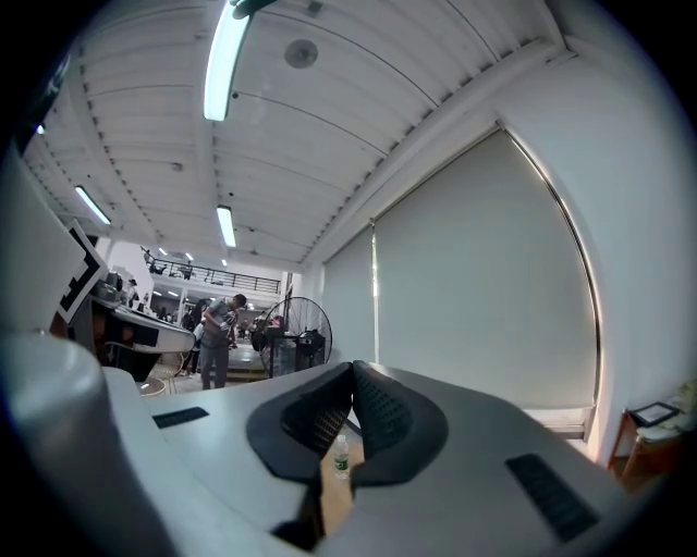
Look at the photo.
[request] What's the front-to-back distance from pixel <220, 306> to pixel <200, 245>, relative to the camera?
[reply] 4.3 feet farther.
[request] Give me the depth of pixel <309, 185>.
[reply] Pixel <309, 185> sits about 7.2 feet away.
[request] Now find how far pixel <448, 235> is from pixel <488, 219>.
[reply] Looks like 1.2 feet.
[request] what depth is pixel <221, 192> at
[reply] Around 6.8 feet.
